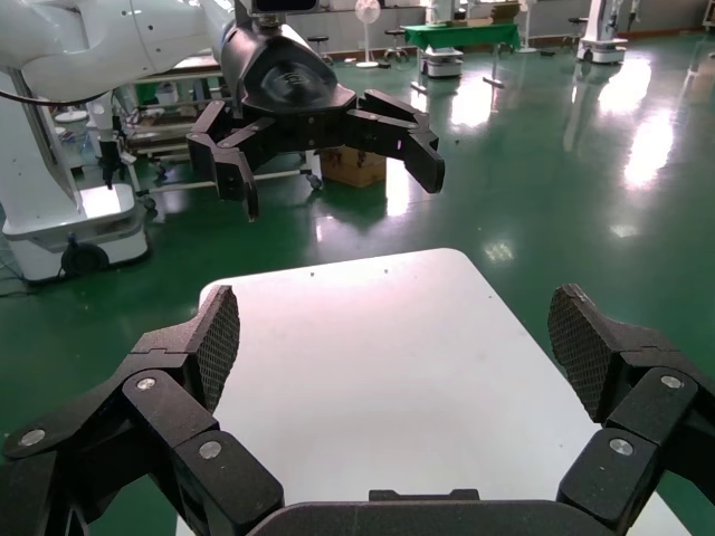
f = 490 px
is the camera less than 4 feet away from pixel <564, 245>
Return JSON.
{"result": false}
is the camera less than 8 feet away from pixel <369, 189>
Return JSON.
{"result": false}
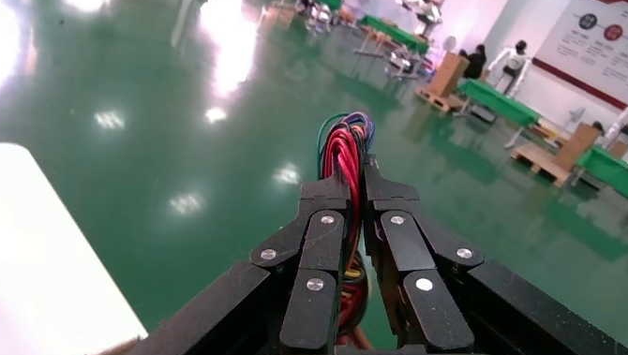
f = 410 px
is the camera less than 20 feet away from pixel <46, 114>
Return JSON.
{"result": true}
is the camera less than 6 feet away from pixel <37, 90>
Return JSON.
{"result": false}
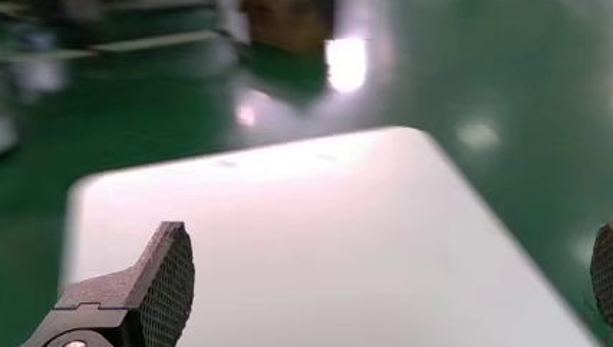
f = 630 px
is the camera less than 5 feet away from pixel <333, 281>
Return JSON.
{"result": true}
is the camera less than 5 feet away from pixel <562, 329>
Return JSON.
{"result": true}
